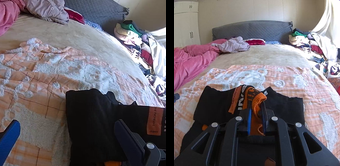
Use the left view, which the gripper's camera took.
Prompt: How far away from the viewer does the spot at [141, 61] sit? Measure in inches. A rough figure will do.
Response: The depth is 64 in.

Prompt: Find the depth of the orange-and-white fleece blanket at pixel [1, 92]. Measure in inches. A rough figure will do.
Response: It's 8 in away.

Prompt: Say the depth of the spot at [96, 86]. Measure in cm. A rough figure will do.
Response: The depth is 39 cm.

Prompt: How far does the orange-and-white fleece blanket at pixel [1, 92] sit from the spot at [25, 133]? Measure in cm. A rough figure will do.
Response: Looks like 11 cm.

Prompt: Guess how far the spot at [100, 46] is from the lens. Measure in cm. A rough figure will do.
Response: It's about 89 cm away.

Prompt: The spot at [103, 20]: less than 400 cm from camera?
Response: yes

